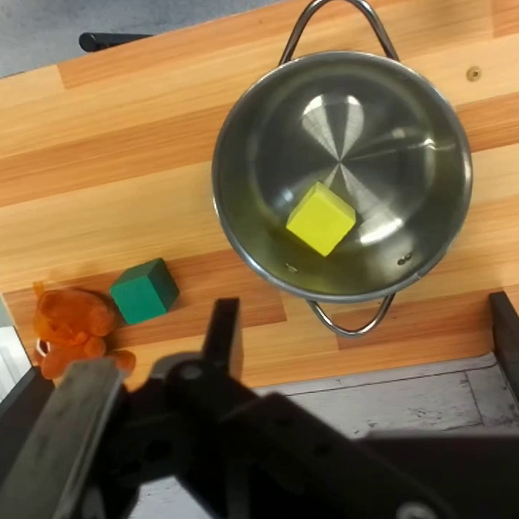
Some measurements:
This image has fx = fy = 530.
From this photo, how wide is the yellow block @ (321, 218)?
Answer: The estimated width of the yellow block @ (321, 218) is 3.2 cm.
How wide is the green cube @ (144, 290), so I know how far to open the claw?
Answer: The width of the green cube @ (144, 290) is 3.8 cm.
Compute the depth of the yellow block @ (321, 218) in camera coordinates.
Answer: Measured from the camera, the yellow block @ (321, 218) is 29.6 cm away.
